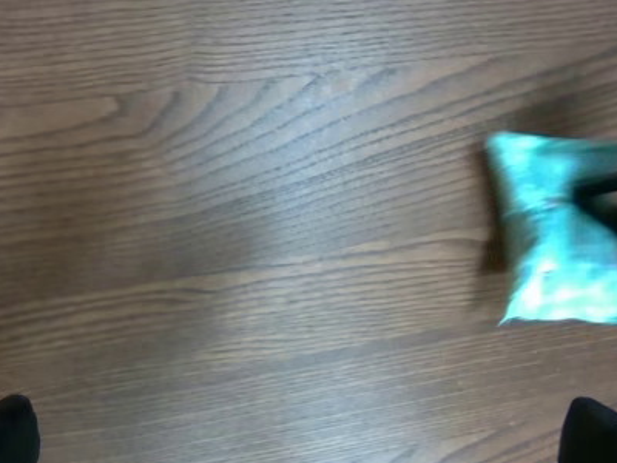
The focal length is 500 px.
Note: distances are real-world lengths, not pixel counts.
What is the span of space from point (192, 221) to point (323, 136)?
106 mm

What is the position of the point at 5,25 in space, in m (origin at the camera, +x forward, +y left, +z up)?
(0.302, 0.186, 0.126)

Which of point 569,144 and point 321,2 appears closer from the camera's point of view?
point 321,2

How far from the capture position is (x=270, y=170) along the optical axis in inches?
13.43

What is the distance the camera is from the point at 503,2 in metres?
0.357

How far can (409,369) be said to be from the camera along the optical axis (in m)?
0.378

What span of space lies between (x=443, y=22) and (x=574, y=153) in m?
0.129

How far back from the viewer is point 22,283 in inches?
12.63

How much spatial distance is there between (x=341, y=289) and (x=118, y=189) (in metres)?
0.168

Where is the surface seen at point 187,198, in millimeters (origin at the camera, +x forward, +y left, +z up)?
(333, 81, 22)

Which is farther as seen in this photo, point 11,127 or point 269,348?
point 269,348

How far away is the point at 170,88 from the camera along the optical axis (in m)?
0.323

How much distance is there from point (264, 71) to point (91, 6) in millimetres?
113

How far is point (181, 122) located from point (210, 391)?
187 mm

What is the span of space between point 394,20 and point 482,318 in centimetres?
22.5

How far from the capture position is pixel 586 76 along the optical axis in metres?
0.375

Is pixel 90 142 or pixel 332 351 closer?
pixel 90 142

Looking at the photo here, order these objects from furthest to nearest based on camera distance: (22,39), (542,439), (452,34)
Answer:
(542,439) → (452,34) → (22,39)

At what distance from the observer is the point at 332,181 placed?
350 millimetres

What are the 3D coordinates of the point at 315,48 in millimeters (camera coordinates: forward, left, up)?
(337, -4, 121)

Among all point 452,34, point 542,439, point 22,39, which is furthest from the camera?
point 542,439

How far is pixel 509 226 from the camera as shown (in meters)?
0.363

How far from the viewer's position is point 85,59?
31.2 cm
